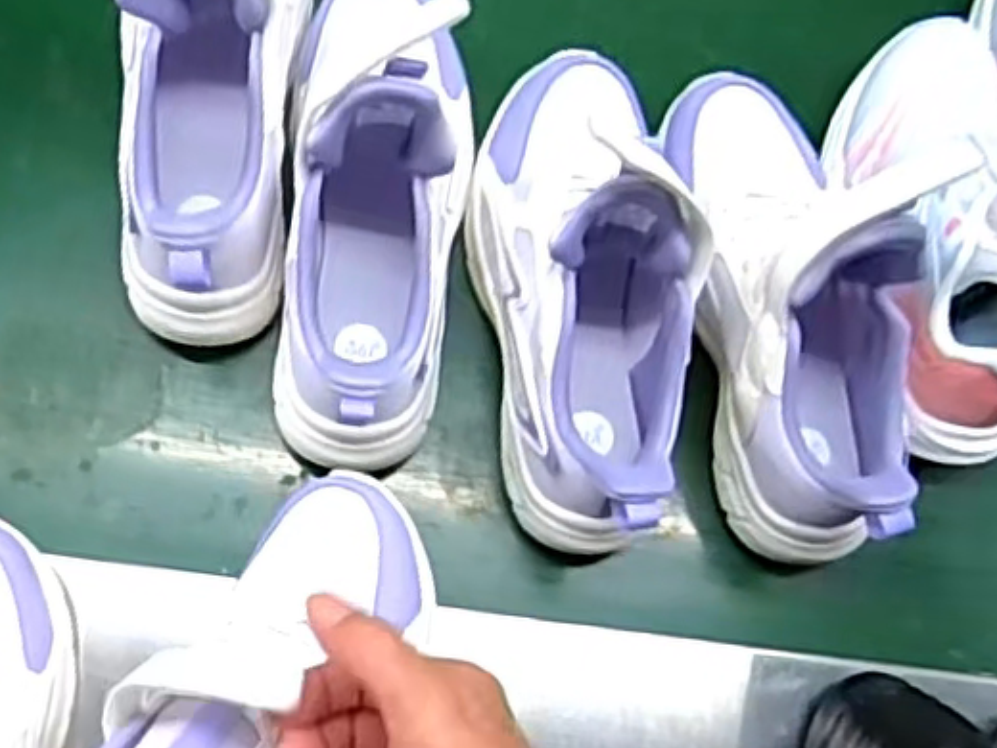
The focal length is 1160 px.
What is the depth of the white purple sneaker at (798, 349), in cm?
56.2
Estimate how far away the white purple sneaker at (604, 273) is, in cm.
55.9
